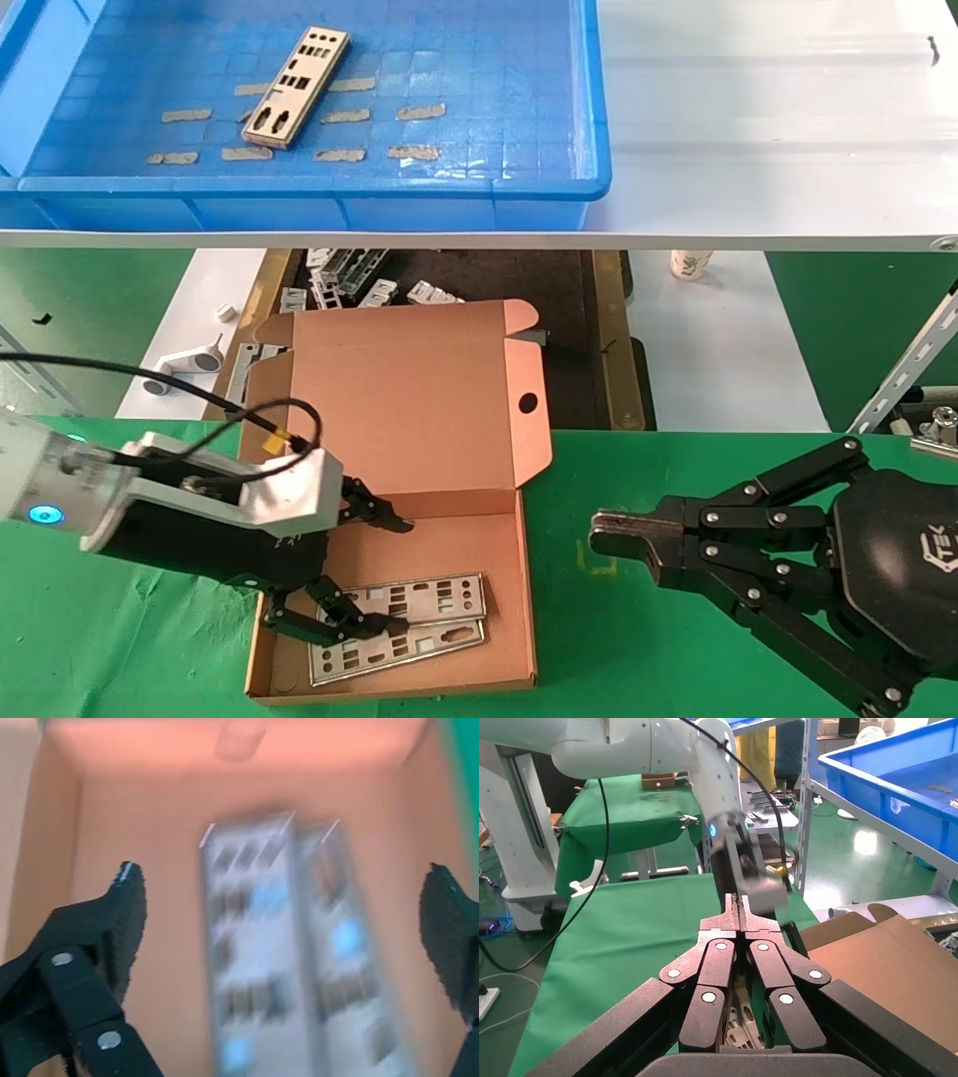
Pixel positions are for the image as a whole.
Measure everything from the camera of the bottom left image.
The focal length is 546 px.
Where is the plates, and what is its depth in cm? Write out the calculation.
Location: (246, 957)
Opposite edges: (207, 974), (380, 963)
Span in pixels = √((380 − 207)² + (974 − 963)²) = 173 px
True span ≈ 7.7 cm
Depth = focal length × true span ÷ span in pixels = 546 × 7.7 ÷ 173 = 24.3 cm
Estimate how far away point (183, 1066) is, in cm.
23.2
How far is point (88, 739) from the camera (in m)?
0.24
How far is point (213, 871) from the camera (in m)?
0.26
